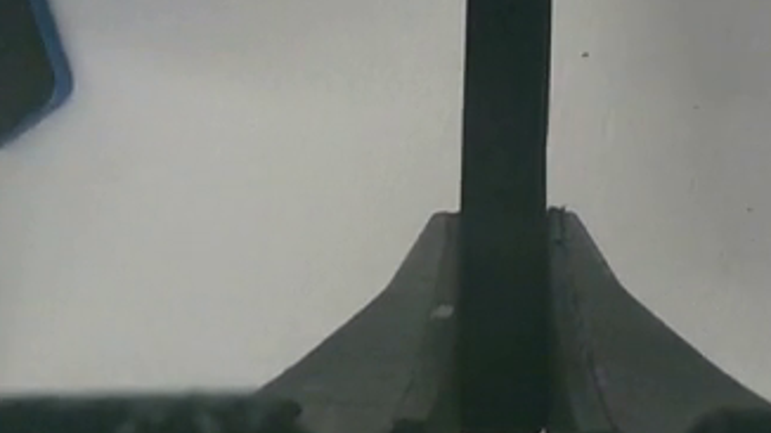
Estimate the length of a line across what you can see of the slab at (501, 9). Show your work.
Physical size ~ 1.2 cm
Edge pixels: (467, 9), (549, 9)
Size in pixels = 549 - 467 = 82 px
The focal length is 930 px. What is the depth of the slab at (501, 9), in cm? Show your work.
Depth = focal length * physical size / size in pixels = 930 * 1.2 / 82 = 13.6 cm
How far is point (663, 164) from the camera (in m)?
0.324
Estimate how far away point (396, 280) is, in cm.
11.1
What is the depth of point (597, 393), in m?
0.077
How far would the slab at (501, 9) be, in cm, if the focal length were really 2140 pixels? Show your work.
Depth = focal length * physical size / size in pixels = 2140 * 1.2 / 82 = 31.3 cm
